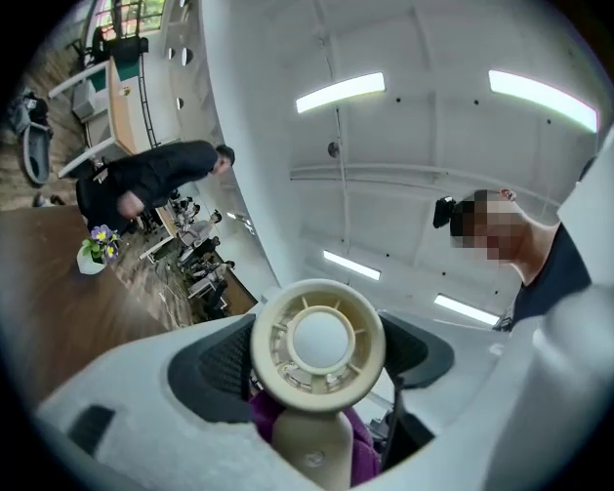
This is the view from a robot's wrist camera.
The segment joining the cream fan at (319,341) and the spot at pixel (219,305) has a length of four hundred six centimetres.
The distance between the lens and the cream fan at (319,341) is eight centimetres.
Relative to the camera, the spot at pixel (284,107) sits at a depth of two hundred forty-four centimetres.
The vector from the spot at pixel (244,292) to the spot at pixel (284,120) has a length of four hundred seventy-six centimetres.
